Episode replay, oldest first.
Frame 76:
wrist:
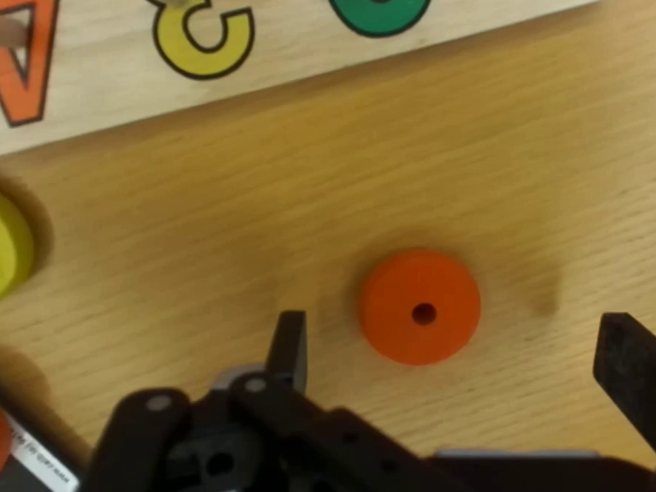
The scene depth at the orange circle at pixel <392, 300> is 159 millimeters.
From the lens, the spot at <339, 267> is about 169 millimeters away.
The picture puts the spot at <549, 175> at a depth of 160 millimeters.
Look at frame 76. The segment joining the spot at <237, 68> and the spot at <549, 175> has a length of 94 millimeters.
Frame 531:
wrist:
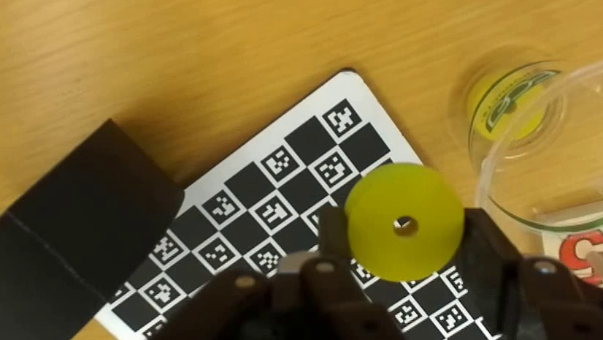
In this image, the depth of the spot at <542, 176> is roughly 291 millimeters.
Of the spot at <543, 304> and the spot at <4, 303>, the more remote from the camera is the spot at <4, 303>.
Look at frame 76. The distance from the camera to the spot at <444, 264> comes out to 156 millimeters.
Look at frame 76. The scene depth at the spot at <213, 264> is 168 millimeters.
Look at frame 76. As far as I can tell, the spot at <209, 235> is 165 millimeters from the camera.
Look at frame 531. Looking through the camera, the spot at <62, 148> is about 288 millimeters away.
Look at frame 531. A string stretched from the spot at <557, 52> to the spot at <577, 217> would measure 91 millimeters.
